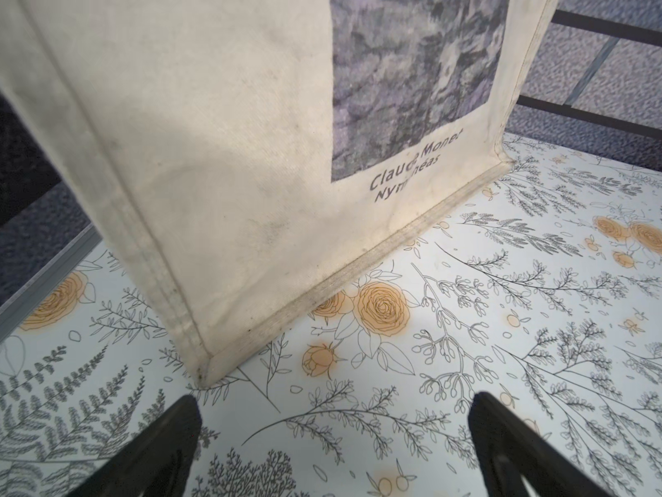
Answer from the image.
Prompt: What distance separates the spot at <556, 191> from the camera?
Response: Roughly 0.30 m from the viewpoint.

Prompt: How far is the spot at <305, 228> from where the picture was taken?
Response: Around 0.15 m.

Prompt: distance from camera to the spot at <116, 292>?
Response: The camera is 0.18 m from the spot at <116, 292>.

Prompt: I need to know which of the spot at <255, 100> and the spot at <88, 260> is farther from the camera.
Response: The spot at <88, 260> lies farther out.

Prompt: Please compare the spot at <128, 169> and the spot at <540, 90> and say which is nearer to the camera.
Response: The spot at <128, 169> is in front.

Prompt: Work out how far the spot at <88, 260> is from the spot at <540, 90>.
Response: Close to 0.51 m.

